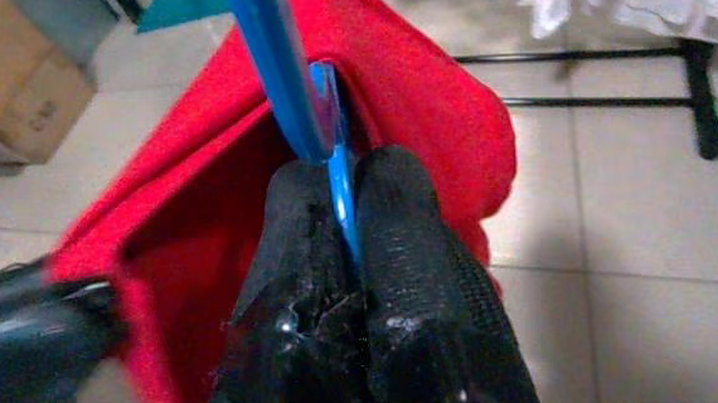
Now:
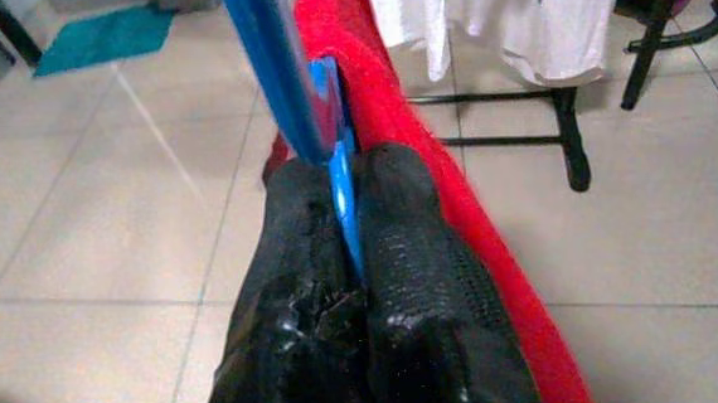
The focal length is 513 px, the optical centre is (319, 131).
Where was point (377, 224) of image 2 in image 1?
on the gripper
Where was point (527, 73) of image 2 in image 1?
[656, 28]
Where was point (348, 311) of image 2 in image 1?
on the gripper
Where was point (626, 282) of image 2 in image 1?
out of view
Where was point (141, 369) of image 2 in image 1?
hidden
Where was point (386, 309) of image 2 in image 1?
on the gripper
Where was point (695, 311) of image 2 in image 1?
out of view
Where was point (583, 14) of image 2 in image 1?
out of view
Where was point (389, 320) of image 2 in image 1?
on the gripper
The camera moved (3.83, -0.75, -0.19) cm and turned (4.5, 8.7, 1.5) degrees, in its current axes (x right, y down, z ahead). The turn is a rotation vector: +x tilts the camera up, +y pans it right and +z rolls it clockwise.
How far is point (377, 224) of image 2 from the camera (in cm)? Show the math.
Same point in image 1: it moves with the camera, so can't triangulate
Depth ≈ 6.8 cm
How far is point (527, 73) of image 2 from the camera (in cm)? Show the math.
Same point in image 1: (656, 28)
Lens distortion: small
Corrected for the turn = (656, 28) rotated by (-4.5, -8.7, -1.5) degrees = (549, 69)
Disparity in x = 549 − 527 = 22 px
Pixels from centre = 549 − 319 = 230 px
Depth = (focal length × move right − pixels from centre × move ahead) / disparity = (513 × 3.83 − 230 × (-0.19)) / 22 = (1964.79 − (-43.7)) / 22 = 2008.49 / 22 = 91.3 cm
